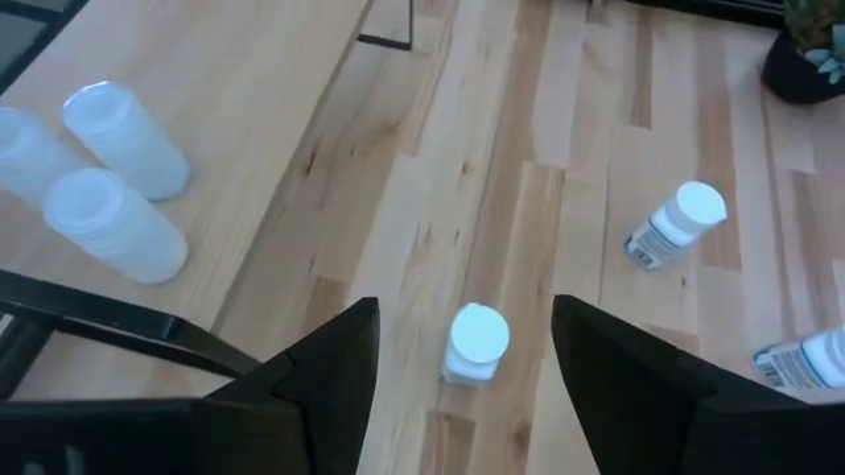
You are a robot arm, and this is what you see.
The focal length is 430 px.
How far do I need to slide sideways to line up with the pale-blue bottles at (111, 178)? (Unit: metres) 0.147 to the left
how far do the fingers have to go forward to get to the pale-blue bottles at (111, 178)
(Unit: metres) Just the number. 0.085
